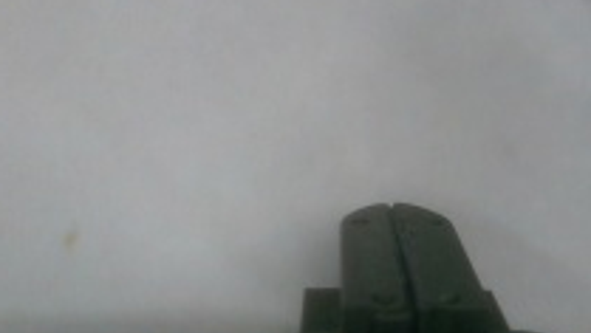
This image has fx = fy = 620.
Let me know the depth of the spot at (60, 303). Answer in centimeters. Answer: 11.3cm or so.
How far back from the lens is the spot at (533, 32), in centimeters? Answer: It's roughly 12.2cm from the lens.
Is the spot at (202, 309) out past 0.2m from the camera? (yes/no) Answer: no
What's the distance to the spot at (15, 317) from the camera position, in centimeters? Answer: Estimated at 11.3cm.
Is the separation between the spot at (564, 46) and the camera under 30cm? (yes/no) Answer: yes
